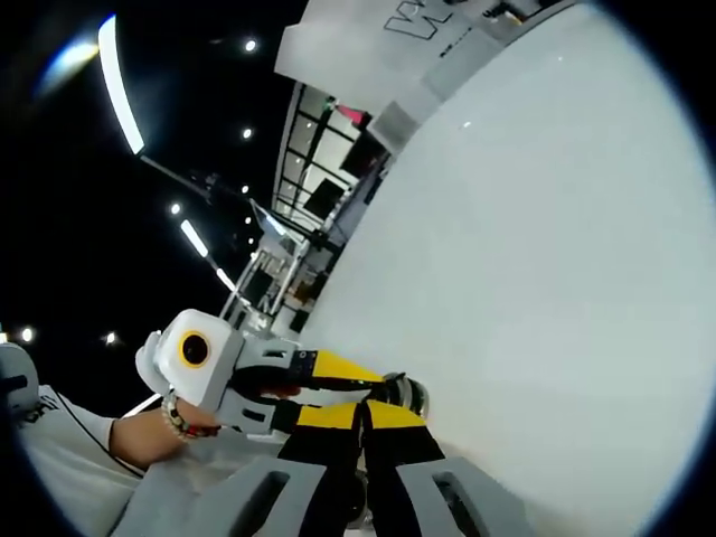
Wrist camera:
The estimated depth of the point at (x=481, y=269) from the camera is 146 mm.
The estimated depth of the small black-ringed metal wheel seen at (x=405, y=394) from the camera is 118 mm.
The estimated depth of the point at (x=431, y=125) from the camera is 668 mm.
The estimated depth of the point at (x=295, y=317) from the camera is 3958 mm.
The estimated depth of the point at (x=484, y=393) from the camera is 94 mm.
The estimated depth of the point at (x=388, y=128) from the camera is 1375 mm.
